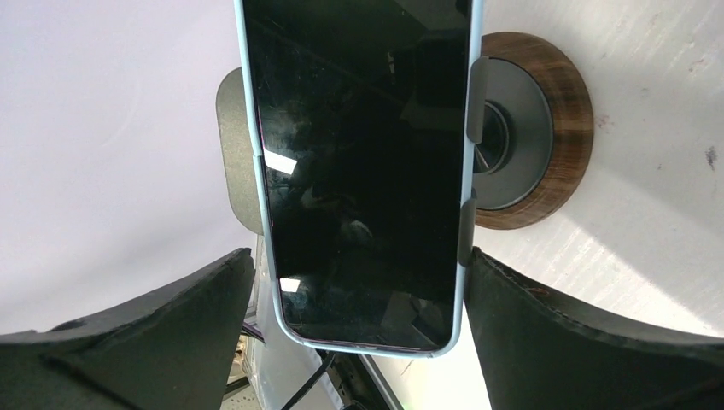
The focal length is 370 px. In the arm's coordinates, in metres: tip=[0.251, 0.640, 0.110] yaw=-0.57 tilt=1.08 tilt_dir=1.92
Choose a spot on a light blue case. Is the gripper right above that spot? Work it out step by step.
Light blue case: pixel (265, 224)
Spot straight below the gripper: (358, 252)
Offset right in the picture ≈ -0.014 m
Offset up in the picture ≈ 0.014 m
Picture right, in the arm's axes = (cos(yaw), sin(yaw)) = (cos(-0.57), sin(-0.57)) = (0.842, -0.540)
Picture up, in the arm's axes = (-sin(yaw), cos(yaw)) = (0.540, 0.842)
Move = offset right * picture right + offset up * picture up = -0.014 * (0.842, -0.540) + 0.014 * (0.540, 0.842) = (-0.004, 0.019) m
New position = tip + move = (0.251, 0.640) + (-0.004, 0.019) = (0.247, 0.659) m
Length of the move = sqrt((-0.004)^2 + 0.019^2) = 0.019 m
Lined up (within 0.02 m)? 0.019 < 0.02, so yes
